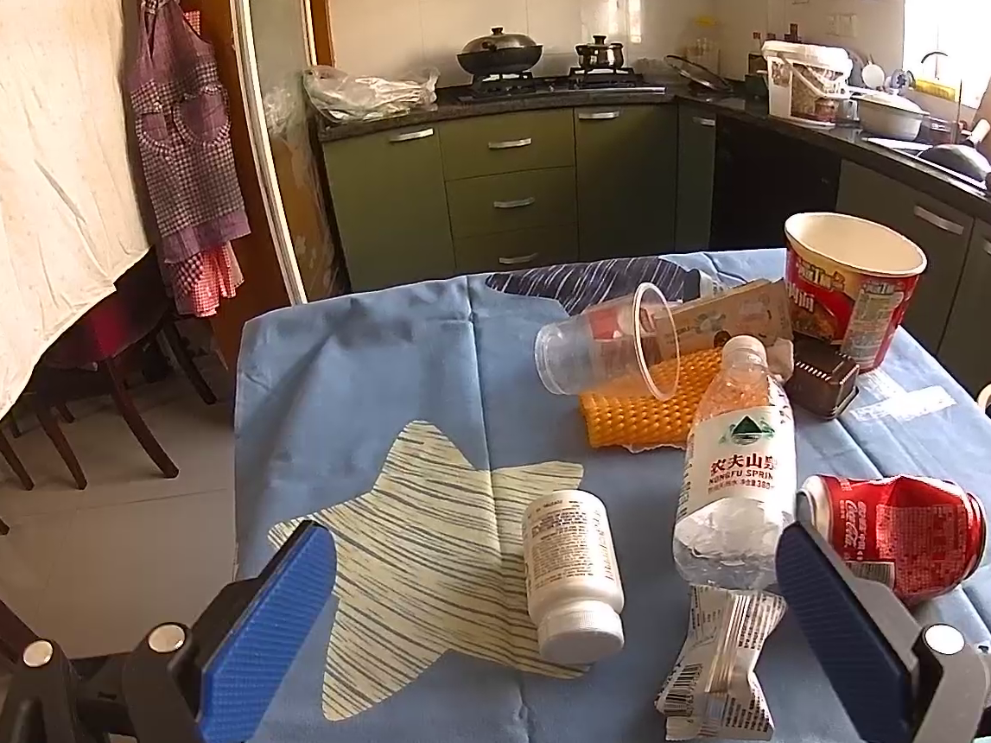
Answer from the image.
**Question:** is the white pill bottle over 3 inches wide
Write 1 for yes and 0 for no.
**Answer:** 0

**Question:** Let me know the depth of the white pill bottle.
**Answer:** ~8.9 inches

